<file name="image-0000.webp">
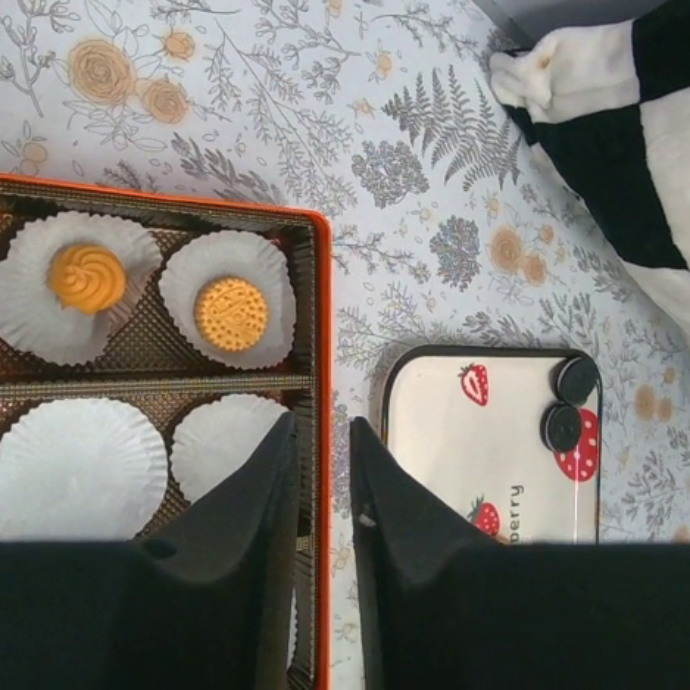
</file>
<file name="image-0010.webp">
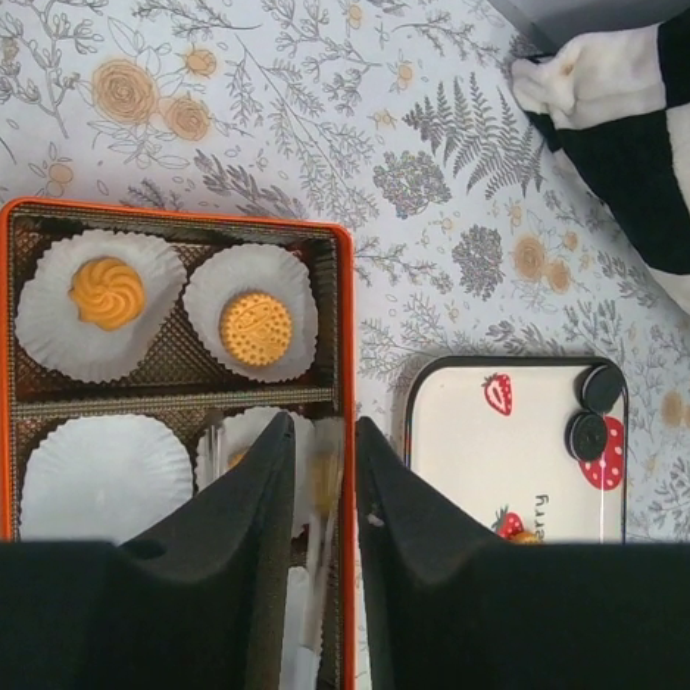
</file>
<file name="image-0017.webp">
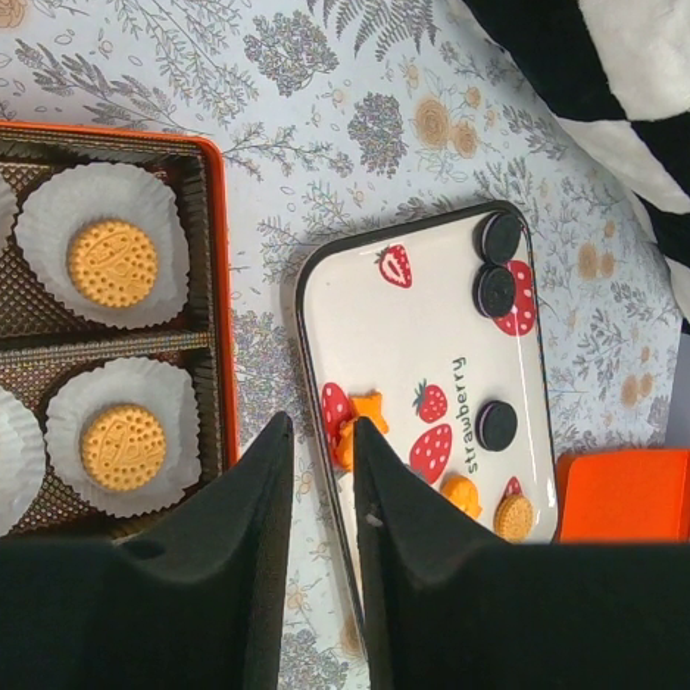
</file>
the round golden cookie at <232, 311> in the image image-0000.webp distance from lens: 40.9 cm
